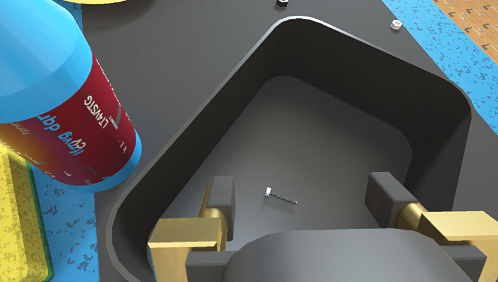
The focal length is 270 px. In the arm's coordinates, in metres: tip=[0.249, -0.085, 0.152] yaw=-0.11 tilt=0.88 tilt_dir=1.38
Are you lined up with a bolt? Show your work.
Bolt: at (279, 197)
Where the gripper would land if it went straight down: (280, 216)
Gap right in the picture ≈ 0.000 m
Gap up in the picture ≈ 0.012 m
Picture right, in the arm's axes = (cos(yaw), sin(yaw)) = (cos(-0.11), sin(-0.11)) = (0.994, -0.110)
Picture up, in the arm's axes = (-sin(yaw), cos(yaw)) = (0.110, 0.994)
Move = gap right * picture right + gap up * picture up = 0.000 * (0.994, -0.110) + 0.012 * (0.110, 0.994) = (0.001, 0.012) m
Target = tip + move = (0.249, -0.085) + (0.001, 0.012) = (0.250, -0.073) m
Distance to move = sqrt(0.001^2 + 0.012^2) = 0.012 m
Lined up (within 0.02 m)? 0.012 < 0.02, so yes
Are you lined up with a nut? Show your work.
Nut: at (282, 3)
Where the gripper would land if it went straight down: (280, 216)
Gap right in the picture ≈ 0.019 m
Gap up in the picture ≈ 0.238 m
Picture right, in the arm's axes = (cos(yaw), sin(yaw)) = (cos(-0.11), sin(-0.11)) = (0.994, -0.110)
Picture up, in the arm's axes = (-sin(yaw), cos(yaw)) = (0.110, 0.994)
Move = gap right * picture right + gap up * picture up = 0.019 * (0.994, -0.110) + 0.238 * (0.110, 0.994) = (0.045, 0.234) m
Target = tip + move = (0.249, -0.085) + (0.045, 0.234) = (0.294, 0.149) m
Distance to move = sqrt(0.045^2 + 0.234^2) = 0.238 m
Lined up (within 0.02 m)? 0.238 >= 0.02, so no
